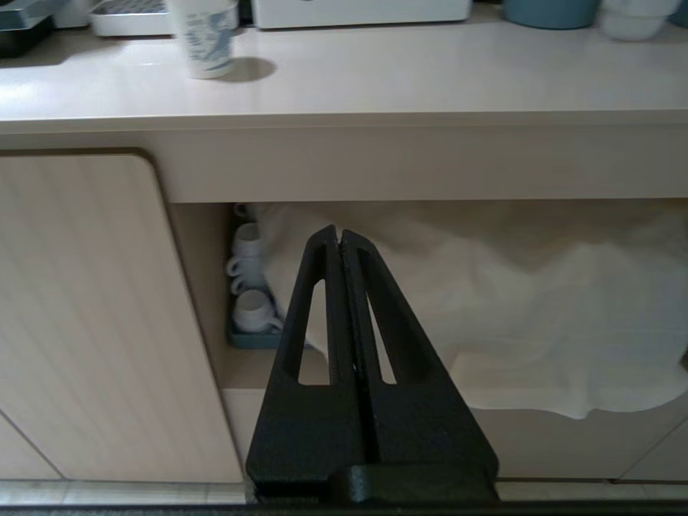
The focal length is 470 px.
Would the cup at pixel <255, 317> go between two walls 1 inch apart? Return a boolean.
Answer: False
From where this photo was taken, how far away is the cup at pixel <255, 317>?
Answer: 79.6 centimeters from the camera.
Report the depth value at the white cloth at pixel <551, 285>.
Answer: Approximately 70.5 centimeters.
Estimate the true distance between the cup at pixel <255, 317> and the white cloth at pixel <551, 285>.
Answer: Best guess: 47.2 centimeters.
